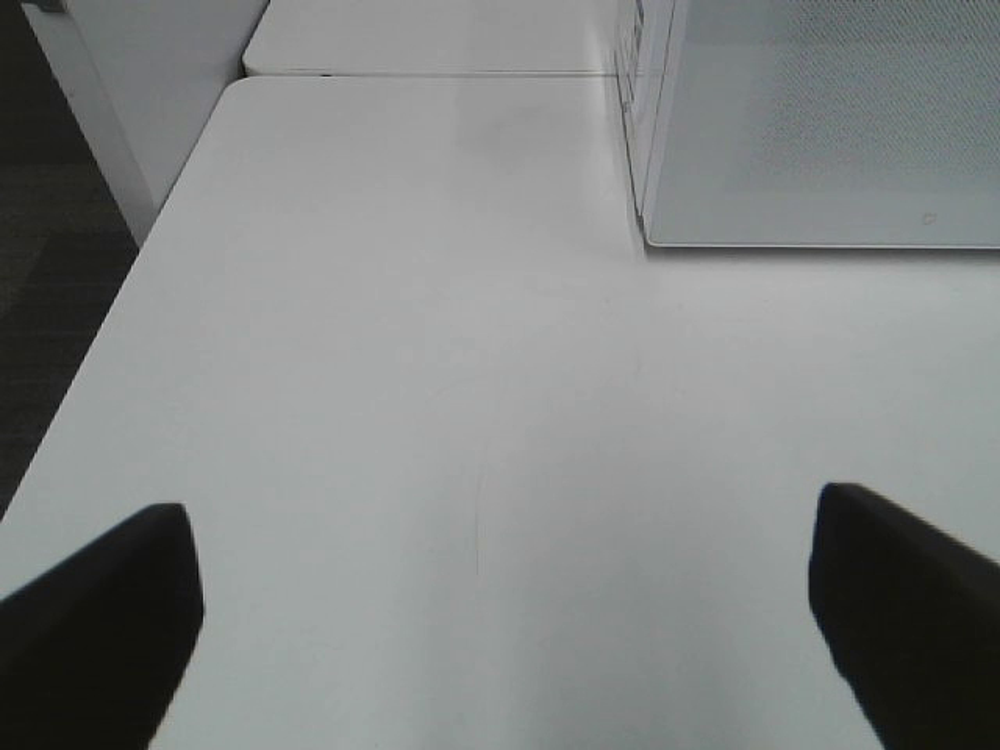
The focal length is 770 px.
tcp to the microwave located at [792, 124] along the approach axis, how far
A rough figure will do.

approximately 37 centimetres

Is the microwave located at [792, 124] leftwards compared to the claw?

no

